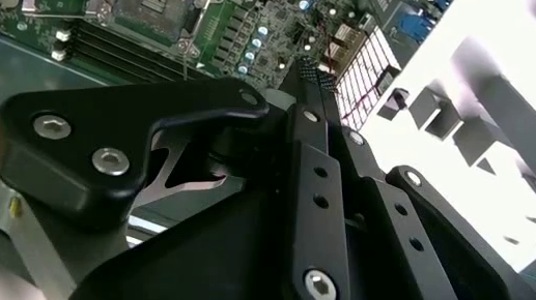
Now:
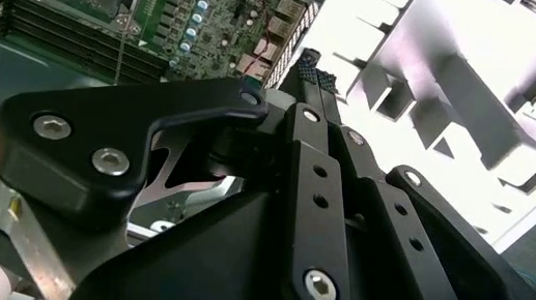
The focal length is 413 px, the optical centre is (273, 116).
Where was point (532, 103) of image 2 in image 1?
out of view
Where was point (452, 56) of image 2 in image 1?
[495, 77]
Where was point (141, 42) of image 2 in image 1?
[199, 65]
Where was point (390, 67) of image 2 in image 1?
[435, 88]
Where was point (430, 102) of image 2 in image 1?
[472, 121]
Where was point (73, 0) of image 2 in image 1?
[136, 25]
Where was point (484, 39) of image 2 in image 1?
[527, 62]
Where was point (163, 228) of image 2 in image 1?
hidden
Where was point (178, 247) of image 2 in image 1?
on the gripper
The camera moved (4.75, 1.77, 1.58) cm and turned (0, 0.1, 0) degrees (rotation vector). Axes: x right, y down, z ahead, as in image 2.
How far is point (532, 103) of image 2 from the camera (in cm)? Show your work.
Match in image 1: out of view, so can't triangulate
Depth: about 37.7 cm
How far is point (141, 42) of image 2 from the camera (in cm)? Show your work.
Match in image 1: (199, 65)
Lens distortion: small
Corrected for the turn = (199, 65) rotated by (0, -0.1, 0) degrees = (198, 65)
Parallax in x = 198 - 141 = 57 px
Pixels from centre = 198 - 273 = -75 px
Depth = (focal length * move right - pixels from centre * move ahead) / parallax = (413 * 4.75 - (-75) * 1.58) / 57 = (1961.75 - (-118.5)) / 57 = 2080.25 / 57 = 36.5 cm
